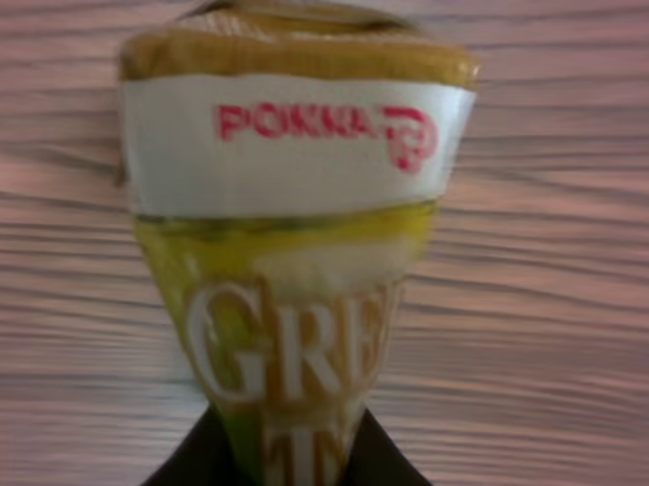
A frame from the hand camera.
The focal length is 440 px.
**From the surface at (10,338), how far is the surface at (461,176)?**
distance from the surface at (10,338) to the surface at (461,176) is roughly 15.0 centimetres

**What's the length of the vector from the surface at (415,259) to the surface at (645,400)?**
The estimated distance from the surface at (645,400) to the surface at (415,259) is 10.1 centimetres.

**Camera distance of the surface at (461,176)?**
The estimated depth of the surface at (461,176) from the camera is 13.6 centimetres.

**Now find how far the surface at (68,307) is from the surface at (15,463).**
In the real scene, the surface at (15,463) and the surface at (68,307) are separated by 6.3 centimetres, point to point.

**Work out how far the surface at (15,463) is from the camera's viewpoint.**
From the lens, the surface at (15,463) is about 14.2 centimetres away.

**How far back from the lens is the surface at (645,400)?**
In this image, the depth of the surface at (645,400) is roughly 16.4 centimetres.

